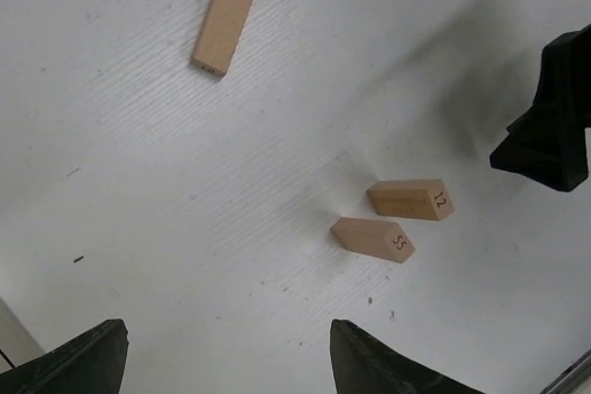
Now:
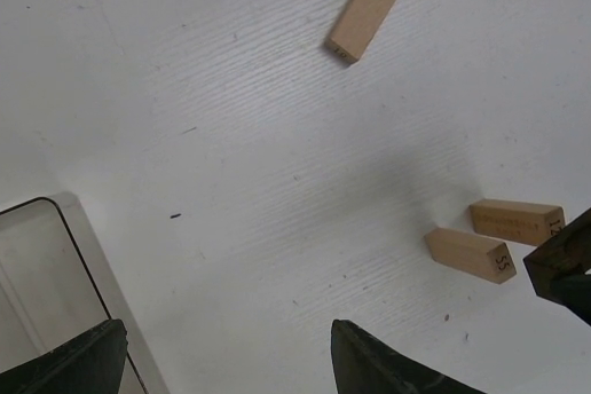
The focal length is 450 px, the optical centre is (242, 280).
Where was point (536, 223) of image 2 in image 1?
[423, 199]
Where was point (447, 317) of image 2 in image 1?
[370, 300]
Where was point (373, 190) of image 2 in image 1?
[271, 194]
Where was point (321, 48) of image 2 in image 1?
[188, 68]
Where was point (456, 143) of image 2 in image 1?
[340, 134]
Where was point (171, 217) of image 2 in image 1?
[74, 261]
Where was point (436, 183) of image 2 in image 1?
[331, 176]
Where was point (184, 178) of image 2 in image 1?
[79, 220]
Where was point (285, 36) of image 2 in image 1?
[150, 62]
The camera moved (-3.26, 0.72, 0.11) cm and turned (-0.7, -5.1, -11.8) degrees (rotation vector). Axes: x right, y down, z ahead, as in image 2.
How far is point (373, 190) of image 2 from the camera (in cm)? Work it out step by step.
Same point in image 1: (271, 194)
Lens distortion: small
Without the rotation = (271, 194) rotated by (0.7, 5.1, 11.8) degrees = (329, 199)
Disparity in x = 329 - 373 = -44 px
Pixels from centre = 329 - 242 = 87 px
Depth = (focal length × move right - pixels from centre × move ahead) / disparity = (450 × (-3.26) - 87 × 0.11) / (-44) = (-1467 - 9.57) / (-44) = -1476.57 / (-44) = 33.6 cm
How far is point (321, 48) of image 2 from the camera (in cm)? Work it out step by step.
Same point in image 1: (188, 68)
Lens distortion: small
Without the rotation = (188, 68) rotated by (0.7, 5.1, 11.8) degrees = (273, 59)
Disparity in x = 273 - 321 = -48 px
Pixels from centre = 273 - 242 = 31 px
Depth = (focal length × move right - pixels from centre × move ahead) / disparity = (450 × (-3.26) - 31 × 0.11) / (-48) = (-1467 - 3.41) / (-48) = -1470.41 / (-48) = 30.6 cm
